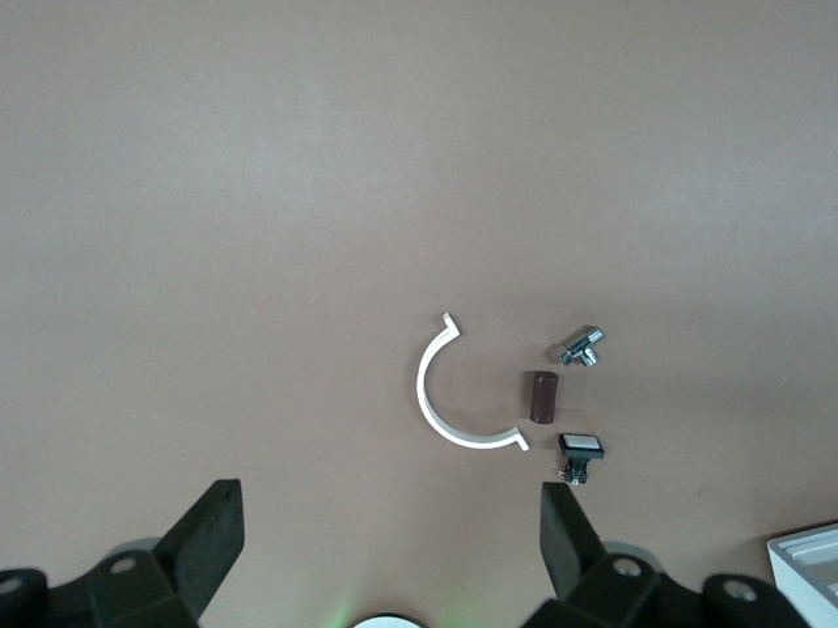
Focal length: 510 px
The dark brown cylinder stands 1.0 inches high.
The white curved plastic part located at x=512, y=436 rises 0.9 inches from the table.
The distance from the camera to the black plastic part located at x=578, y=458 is 25.0 inches.
